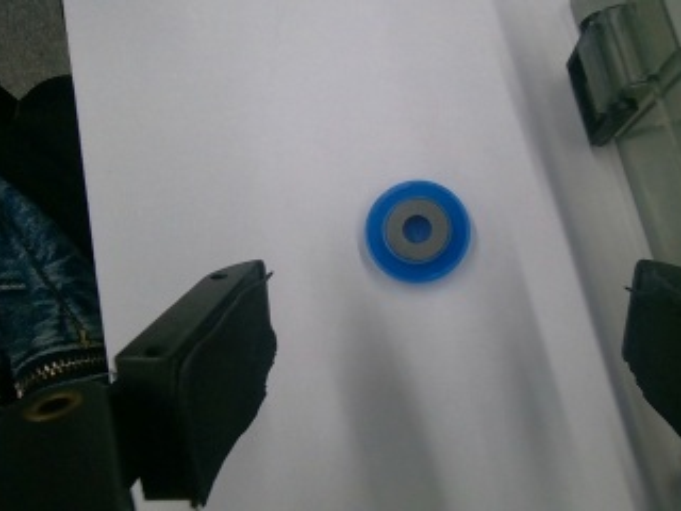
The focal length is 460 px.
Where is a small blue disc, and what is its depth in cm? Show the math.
Location: (418, 222)
Opposite edges: (367, 232), (469, 232)
Size in the image = 469 - 367 = 102 px
True size ≈ 2.8 cm
Distance = focal length · true size / size in the image = 460 · 2.8 / 102 = 12.6 cm
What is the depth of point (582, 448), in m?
0.126
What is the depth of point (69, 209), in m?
0.240
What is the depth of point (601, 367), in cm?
12.9
